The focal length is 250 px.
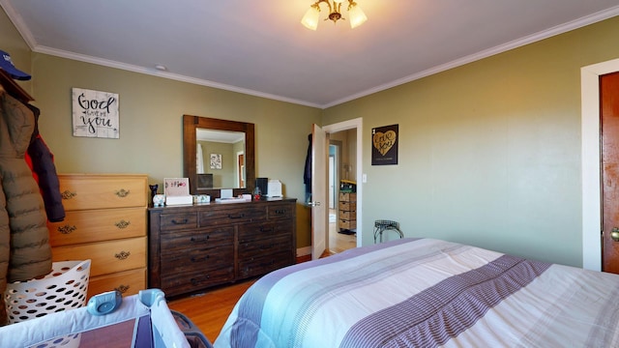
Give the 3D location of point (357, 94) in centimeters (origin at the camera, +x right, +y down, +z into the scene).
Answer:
(68, -113, 360)

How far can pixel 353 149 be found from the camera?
619cm

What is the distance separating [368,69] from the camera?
9.12 ft

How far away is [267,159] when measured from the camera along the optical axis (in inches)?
144

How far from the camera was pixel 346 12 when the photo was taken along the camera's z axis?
6.07ft

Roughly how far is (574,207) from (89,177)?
387cm

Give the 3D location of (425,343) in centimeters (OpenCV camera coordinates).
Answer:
(36, 53, 79)

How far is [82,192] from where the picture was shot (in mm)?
2090

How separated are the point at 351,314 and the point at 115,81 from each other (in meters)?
3.09

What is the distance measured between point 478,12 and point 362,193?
2.30 metres

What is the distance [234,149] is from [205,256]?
139cm

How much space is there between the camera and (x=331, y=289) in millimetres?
1092

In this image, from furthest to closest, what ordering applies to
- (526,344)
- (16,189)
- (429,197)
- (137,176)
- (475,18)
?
(429,197)
(137,176)
(475,18)
(16,189)
(526,344)

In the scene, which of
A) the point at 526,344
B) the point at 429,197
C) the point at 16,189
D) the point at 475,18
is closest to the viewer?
the point at 526,344

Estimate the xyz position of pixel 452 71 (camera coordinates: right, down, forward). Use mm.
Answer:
(1485, -1072, 2648)

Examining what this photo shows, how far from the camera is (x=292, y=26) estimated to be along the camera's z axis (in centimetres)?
197

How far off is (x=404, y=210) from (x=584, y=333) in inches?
87.7

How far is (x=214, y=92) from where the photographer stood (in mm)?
3195

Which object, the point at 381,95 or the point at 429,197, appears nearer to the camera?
the point at 429,197

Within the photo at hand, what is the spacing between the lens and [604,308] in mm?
986

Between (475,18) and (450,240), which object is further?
(450,240)

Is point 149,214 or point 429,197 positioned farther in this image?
point 429,197

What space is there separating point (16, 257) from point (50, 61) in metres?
2.00
